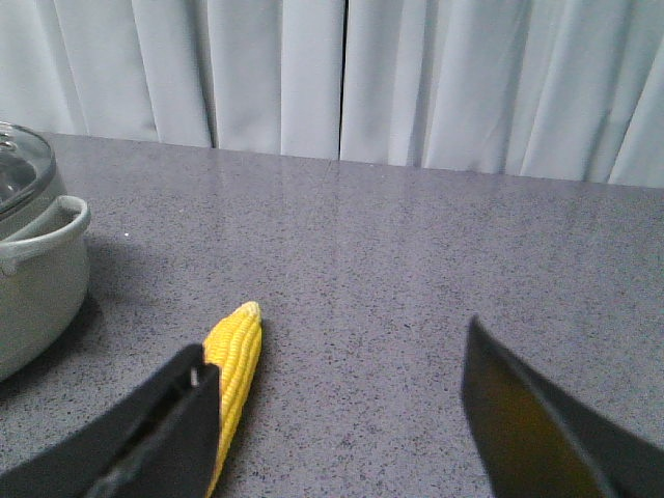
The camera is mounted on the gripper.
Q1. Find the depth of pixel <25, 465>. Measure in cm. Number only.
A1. 7.0

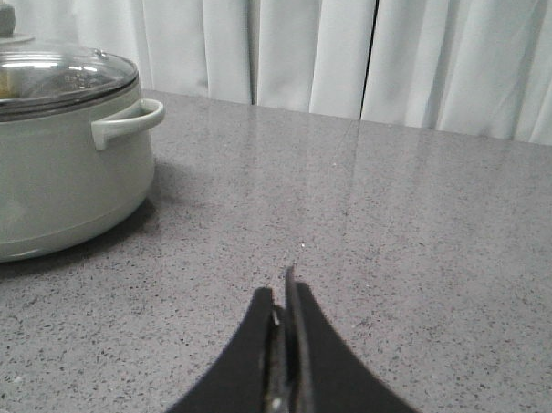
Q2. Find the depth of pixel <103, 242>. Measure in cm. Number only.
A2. 42.7

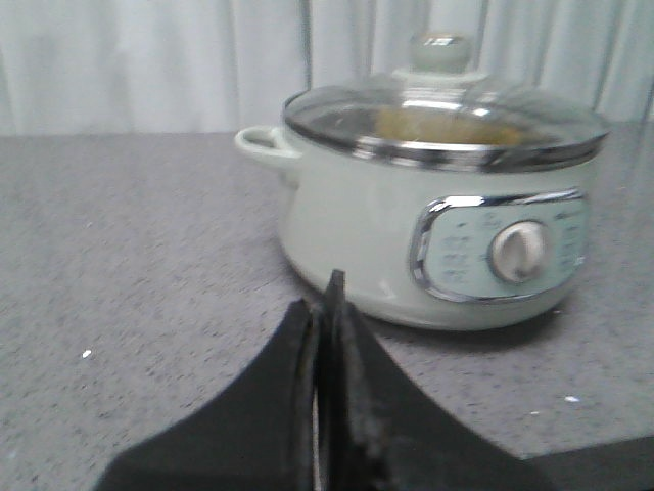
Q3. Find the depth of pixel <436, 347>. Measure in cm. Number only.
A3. 34.8

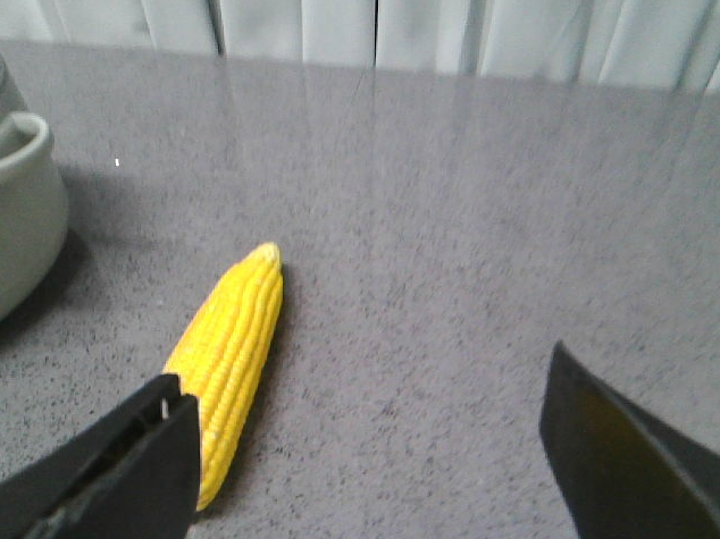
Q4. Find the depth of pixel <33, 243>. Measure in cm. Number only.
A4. 35.5

